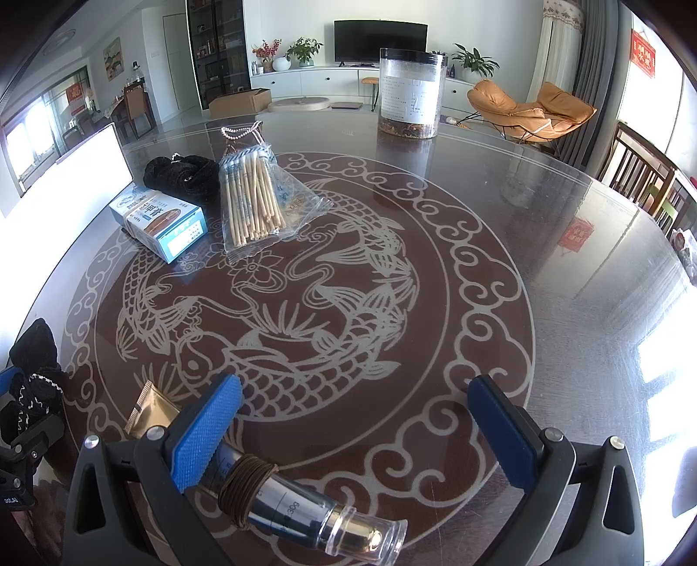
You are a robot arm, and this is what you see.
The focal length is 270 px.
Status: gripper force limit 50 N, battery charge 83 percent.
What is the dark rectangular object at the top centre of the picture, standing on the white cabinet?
It is a flat-screen television.
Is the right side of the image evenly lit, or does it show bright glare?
The right side shows bright glare where light reflects off the glossy tabletop.
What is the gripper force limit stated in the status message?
50 N
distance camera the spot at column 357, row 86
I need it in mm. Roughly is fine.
1977 mm
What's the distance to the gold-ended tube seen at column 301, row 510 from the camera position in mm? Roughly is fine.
74 mm
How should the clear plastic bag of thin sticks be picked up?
It should be gripped gently around the bundle of sticks, so that the bag does not tear and the sticks do not spill.
